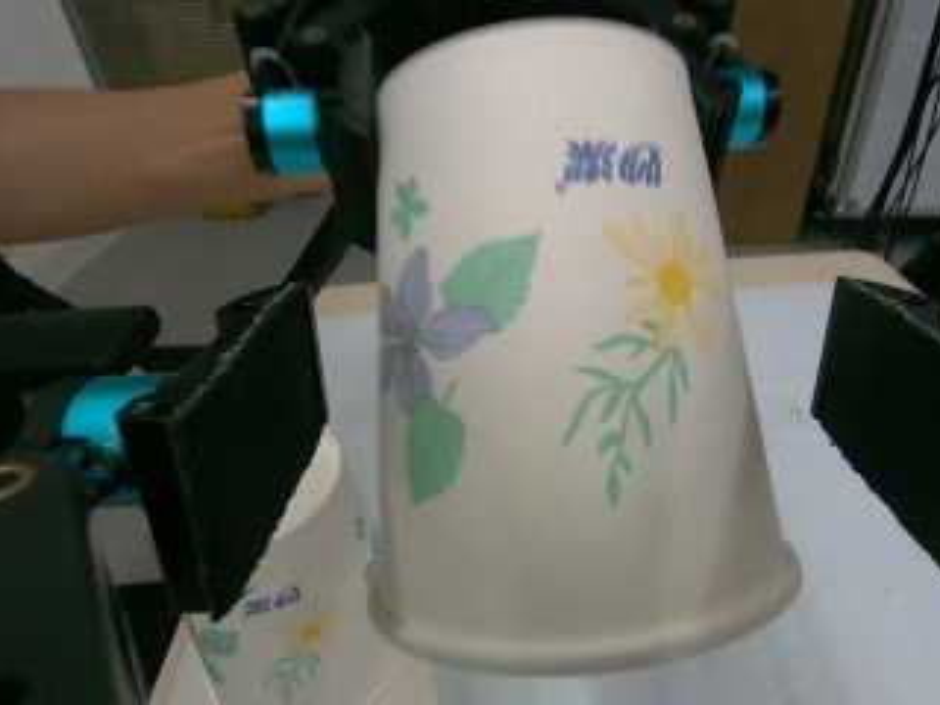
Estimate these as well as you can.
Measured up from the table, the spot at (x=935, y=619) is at 0.0 cm.
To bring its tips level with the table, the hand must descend 22.9 cm.
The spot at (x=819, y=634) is 0.0 cm above the table.
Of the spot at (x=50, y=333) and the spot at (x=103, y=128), the spot at (x=103, y=128) is higher.
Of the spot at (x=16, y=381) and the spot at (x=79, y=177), the spot at (x=16, y=381) is lower.
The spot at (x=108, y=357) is 3.9 cm above the table.
